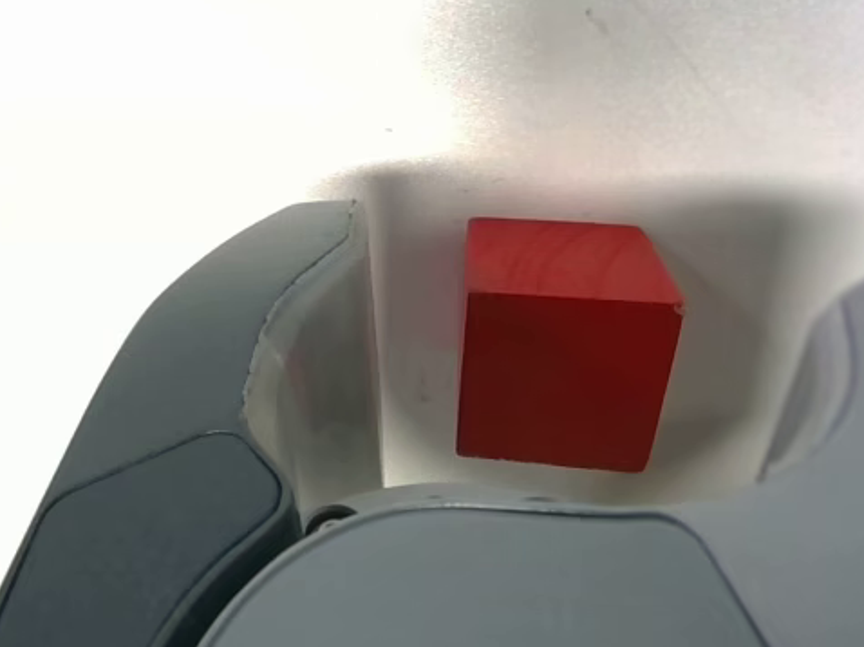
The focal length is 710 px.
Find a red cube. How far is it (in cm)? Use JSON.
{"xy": [573, 311], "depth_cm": 13.2}
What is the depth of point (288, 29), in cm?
15.6
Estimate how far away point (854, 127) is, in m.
0.15
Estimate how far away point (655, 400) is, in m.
0.13
